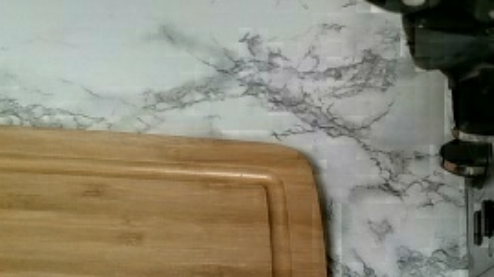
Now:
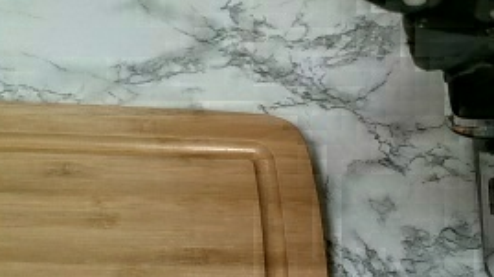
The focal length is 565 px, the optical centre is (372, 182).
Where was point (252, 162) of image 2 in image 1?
[264, 187]
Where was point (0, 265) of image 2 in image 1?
[42, 275]
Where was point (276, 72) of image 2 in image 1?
[288, 101]
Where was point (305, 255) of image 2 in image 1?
[309, 274]
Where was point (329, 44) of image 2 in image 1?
[338, 76]
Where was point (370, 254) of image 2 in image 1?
[367, 271]
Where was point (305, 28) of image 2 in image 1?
[316, 60]
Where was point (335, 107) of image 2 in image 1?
[340, 134]
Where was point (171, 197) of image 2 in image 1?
[191, 218]
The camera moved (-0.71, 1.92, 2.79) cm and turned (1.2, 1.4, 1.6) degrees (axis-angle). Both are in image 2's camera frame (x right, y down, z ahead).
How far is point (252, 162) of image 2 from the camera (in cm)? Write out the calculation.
Same point in image 1: (264, 187)
Lens distortion: small
With the camera's turn undone = (264, 187) rotated by (-1.2, -1.4, -1.6) degrees = (250, 202)
Parallax in y = 202 - 162 = 40 px
Pixels from centre = 202 - 182 = 20 px
Depth = (focal length * move down - pixels from centre * move ahead) / parallax = (565 * 1.92 - 20 * 2.79) / 40 = (1084.8 - 55.8) / 40 = 1029 / 40 = 25.7 cm
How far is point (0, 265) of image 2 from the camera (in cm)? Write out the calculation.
Same point in image 1: (42, 275)
Lens distortion: small
With the camera's turn undone = (42, 275) rotated by (-1.2, -1.4, -1.6) degrees = (25, 298)
Parallax in y = 298 - 265 = 33 px
Pixels from centre = 298 - 182 = 116 px
Depth = (focal length * move down - pixels from centre * move ahead) / parallax = (565 * 1.92 - 116 * 2.79) / 33 = (1084.8 - 323.64) / 33 = 761.16 / 33 = 23.1 cm
